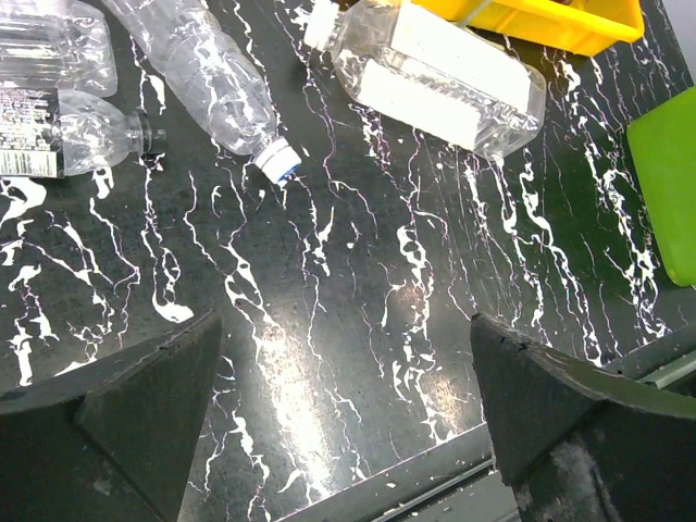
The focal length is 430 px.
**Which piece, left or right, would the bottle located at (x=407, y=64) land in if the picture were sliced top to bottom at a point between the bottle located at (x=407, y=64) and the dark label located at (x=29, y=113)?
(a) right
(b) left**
a

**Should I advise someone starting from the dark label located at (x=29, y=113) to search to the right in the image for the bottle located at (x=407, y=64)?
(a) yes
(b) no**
a

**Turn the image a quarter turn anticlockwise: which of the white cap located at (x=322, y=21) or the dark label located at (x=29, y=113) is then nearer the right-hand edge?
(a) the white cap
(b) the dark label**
b

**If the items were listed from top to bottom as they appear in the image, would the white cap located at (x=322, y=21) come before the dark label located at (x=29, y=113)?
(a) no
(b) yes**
b

